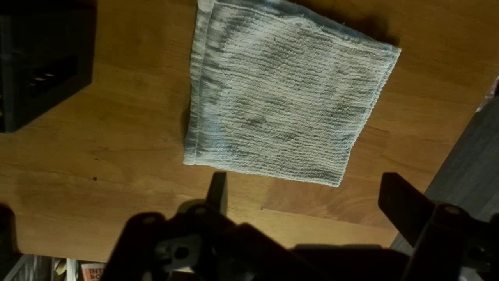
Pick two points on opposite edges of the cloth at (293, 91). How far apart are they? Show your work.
True size ~ 21.8 cm
Edge pixels: (191, 76), (374, 103)
Apparent size = sqrt((374 - 191)**2 + (103 - 76)**2) = 185 px
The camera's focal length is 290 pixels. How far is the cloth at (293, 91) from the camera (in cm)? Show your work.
Distance = focal length * true size / apparent size = 290 * 21.8 / 185 = 34.2 cm
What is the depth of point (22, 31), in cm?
17.9
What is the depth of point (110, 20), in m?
0.291
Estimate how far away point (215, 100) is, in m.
0.322
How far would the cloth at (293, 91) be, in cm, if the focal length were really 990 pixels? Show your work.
Distance = focal length * true size / apparent size = 990 * 21.8 / 185 = 116.7 cm
